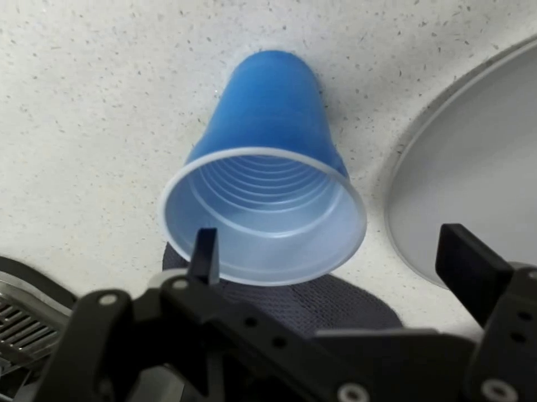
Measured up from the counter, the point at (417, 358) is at 199 mm.
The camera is 241 mm above the counter.
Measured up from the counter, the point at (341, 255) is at 116 mm.
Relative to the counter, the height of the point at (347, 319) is 30 mm.
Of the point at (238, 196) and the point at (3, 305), the point at (3, 305) is lower.
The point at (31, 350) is 44 mm above the counter.
